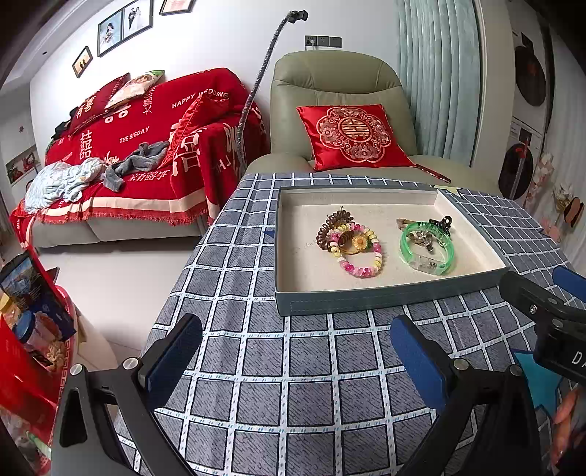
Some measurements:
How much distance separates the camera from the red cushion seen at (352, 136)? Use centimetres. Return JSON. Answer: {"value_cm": 79.2}
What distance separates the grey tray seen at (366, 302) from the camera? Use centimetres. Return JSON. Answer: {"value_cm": 19.6}
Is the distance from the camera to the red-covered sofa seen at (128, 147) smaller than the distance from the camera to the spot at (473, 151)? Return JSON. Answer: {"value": false}
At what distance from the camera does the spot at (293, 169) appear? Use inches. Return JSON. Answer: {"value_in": 26.2}
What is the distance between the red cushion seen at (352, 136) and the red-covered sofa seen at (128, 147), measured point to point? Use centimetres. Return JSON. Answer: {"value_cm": 150.2}
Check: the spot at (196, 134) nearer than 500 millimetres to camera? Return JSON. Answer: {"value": false}
